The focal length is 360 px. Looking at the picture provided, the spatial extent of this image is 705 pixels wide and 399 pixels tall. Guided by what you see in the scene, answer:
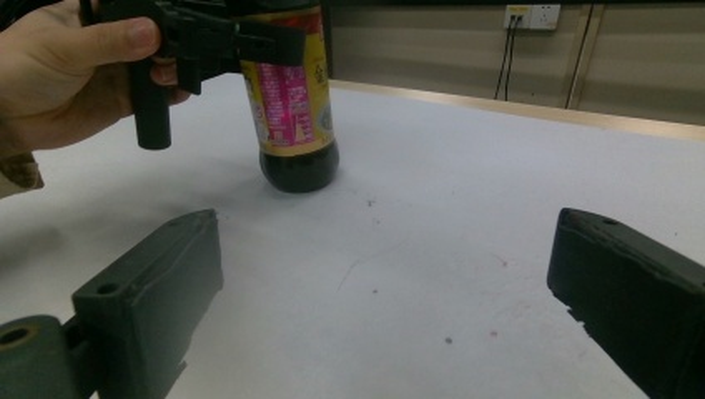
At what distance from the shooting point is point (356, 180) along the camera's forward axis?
304mm

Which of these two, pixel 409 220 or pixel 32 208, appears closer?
pixel 409 220

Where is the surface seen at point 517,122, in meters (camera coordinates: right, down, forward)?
(0.177, -0.082, 0.384)

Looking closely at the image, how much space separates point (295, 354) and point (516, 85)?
4.888 feet

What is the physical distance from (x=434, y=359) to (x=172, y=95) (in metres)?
0.239

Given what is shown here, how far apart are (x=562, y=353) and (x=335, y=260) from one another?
126 millimetres

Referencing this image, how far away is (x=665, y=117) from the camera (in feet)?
3.994

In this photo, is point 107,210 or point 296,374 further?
point 107,210

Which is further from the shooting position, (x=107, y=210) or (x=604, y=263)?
(x=107, y=210)

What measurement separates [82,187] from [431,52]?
56.23 inches

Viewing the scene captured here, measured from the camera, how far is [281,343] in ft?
0.578

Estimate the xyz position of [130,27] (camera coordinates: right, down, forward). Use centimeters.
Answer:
(-11.8, -9.2, 19.1)

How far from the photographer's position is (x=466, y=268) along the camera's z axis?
0.689ft

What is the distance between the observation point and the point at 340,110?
45.3 cm

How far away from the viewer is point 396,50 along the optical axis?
1.569 metres

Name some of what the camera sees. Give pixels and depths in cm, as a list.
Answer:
- bottle [296,107]: 25.1 cm

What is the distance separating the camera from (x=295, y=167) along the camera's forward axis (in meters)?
0.274

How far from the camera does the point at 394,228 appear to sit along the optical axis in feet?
0.806
